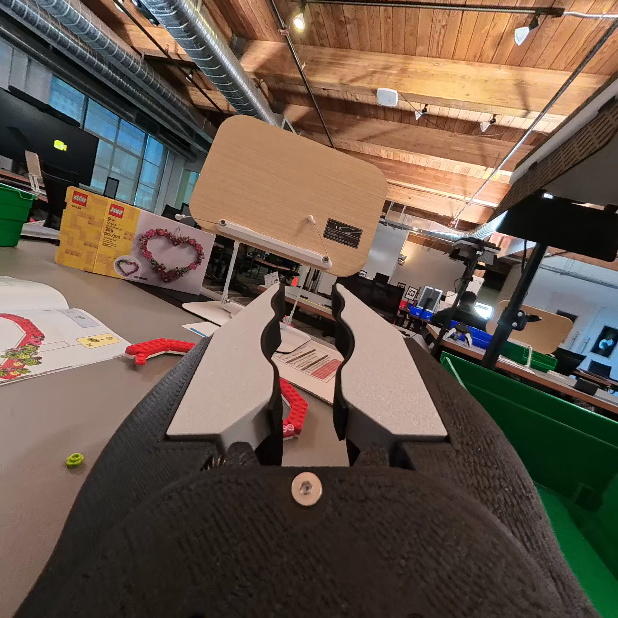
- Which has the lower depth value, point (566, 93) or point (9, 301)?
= point (9, 301)
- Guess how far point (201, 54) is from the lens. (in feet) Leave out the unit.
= 9.0
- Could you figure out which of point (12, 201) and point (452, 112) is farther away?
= point (452, 112)
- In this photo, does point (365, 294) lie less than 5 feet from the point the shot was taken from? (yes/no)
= No.
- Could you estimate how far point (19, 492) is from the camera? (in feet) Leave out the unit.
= 0.4
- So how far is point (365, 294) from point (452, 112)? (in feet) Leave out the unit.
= 9.1
